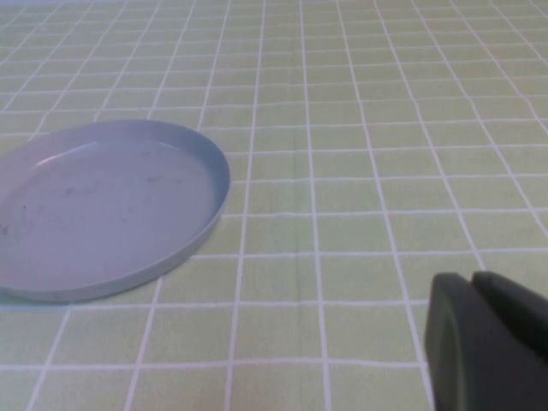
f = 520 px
Prompt: is the camera less than 220 mm away from pixel (x=172, y=241)
Response: no

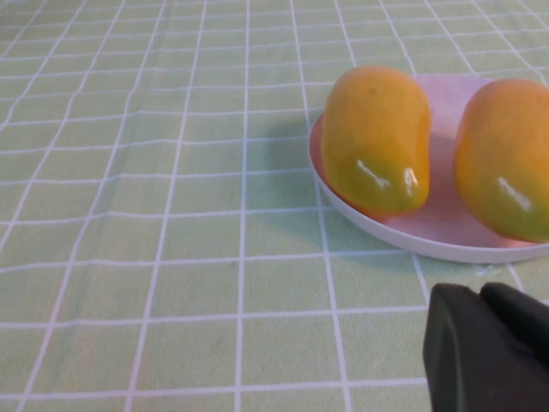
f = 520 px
Prompt: is the camera less than 420 mm away from pixel (x=268, y=255)
Response: yes

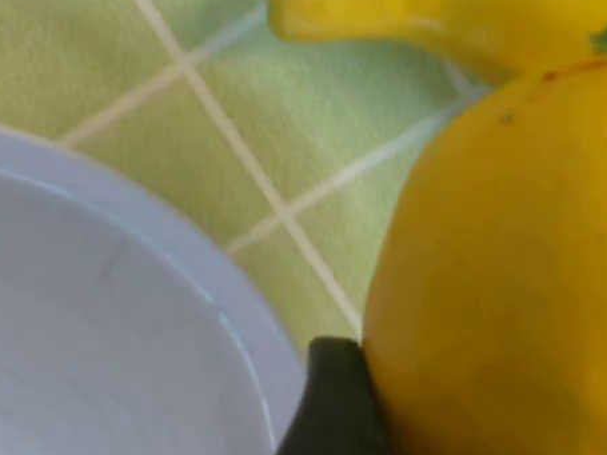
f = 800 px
Prompt: is the camera less than 400 mm away from pixel (x=176, y=190)
Response: yes

